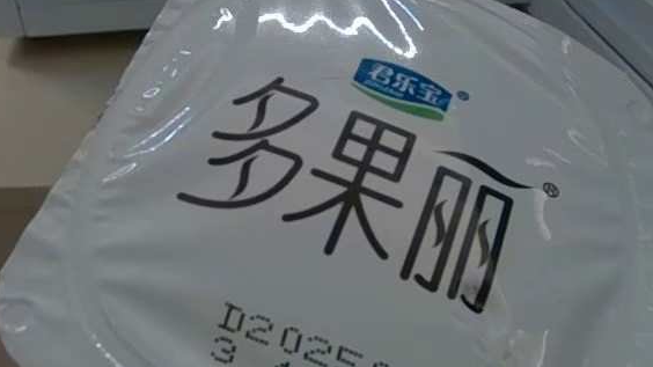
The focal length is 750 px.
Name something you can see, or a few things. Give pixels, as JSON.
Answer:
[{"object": "yogurt cup", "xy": [335, 167]}]

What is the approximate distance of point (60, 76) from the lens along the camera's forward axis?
459 mm

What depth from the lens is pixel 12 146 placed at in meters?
0.408

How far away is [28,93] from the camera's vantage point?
44.6 centimetres

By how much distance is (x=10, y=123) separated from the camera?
1.392ft

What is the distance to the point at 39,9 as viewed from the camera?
45.4 centimetres

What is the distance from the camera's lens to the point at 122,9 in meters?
0.464

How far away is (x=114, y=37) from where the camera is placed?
0.493 meters

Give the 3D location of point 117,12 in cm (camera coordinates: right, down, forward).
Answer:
(-13.1, -10.7, 46.3)

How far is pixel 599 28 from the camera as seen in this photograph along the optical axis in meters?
0.418
